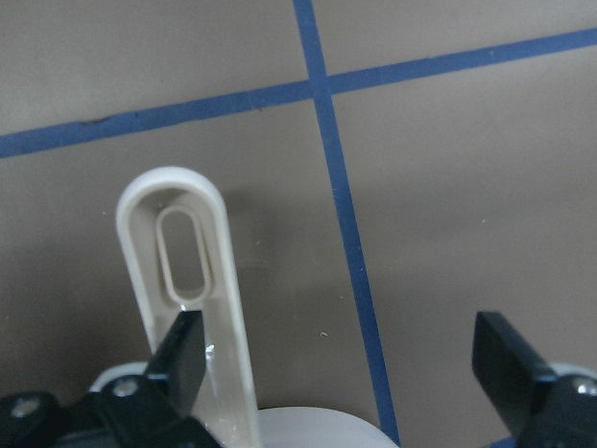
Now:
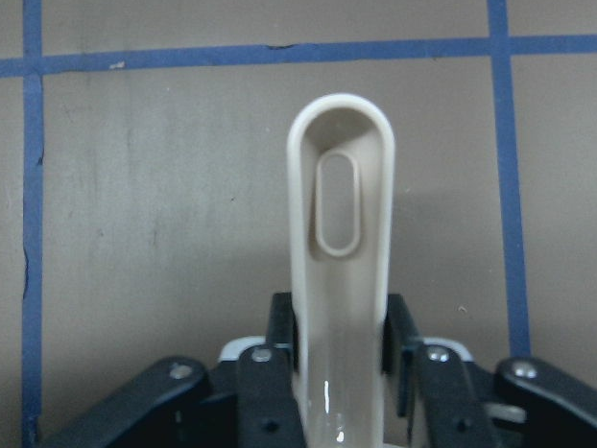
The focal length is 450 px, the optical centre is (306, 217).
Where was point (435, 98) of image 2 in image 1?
[267, 149]
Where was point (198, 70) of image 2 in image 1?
[6, 161]
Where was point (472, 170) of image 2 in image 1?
[313, 212]
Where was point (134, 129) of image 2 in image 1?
out of view
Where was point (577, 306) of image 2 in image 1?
[415, 309]
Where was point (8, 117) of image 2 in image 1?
out of view
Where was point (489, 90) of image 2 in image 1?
[317, 133]
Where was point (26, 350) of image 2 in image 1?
out of view
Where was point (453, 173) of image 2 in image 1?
[296, 218]
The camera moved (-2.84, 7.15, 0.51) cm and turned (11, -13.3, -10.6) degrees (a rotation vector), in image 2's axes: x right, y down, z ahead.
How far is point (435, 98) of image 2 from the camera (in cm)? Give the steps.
In image 1: (267, 149)
Lens distortion: small
Corrected for the turn = (267, 149) rotated by (-11, 13.3, 10.6) degrees = (377, 239)
Shift in y = 239 − 98 = 141 px
Pixels from centre = 239 − 217 = 22 px
Depth = (focal length × move down − pixels from centre × move ahead) ÷ shift = (450 × 7.15 − 22 × 0.51) ÷ 141 = (3217.5 − 11.22) ÷ 141 = 3206.28 ÷ 141 = 22.7 cm
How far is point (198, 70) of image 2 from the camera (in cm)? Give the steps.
In image 1: (6, 161)
Lens distortion: small
Corrected for the turn = (6, 161) rotated by (-11, 13.3, 10.6) degrees = (147, 210)
Shift in y = 210 − 70 = 140 px
Pixels from centre = 210 − 217 = -7 px
Depth = (focal length × move down − pixels from centre × move ahead) ÷ shift = (450 × 7.15 − (-7) × 0.51) ÷ 140 = (3217.5 − (-3.57)) ÷ 140 = 3221.07 ÷ 140 = 23.0 cm
